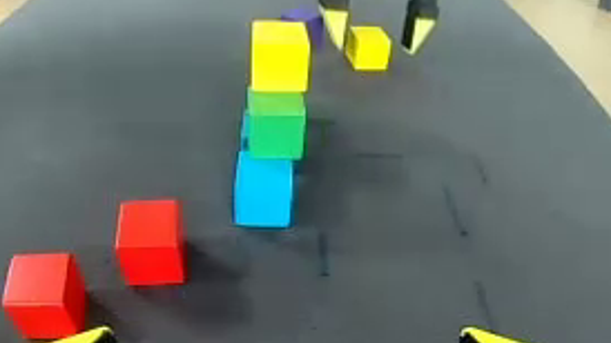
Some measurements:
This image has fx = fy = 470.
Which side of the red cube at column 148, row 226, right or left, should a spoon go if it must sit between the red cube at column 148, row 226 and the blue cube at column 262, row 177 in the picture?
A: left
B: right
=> B: right
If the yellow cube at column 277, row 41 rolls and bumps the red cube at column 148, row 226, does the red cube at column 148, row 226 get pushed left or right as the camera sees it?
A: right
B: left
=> B: left
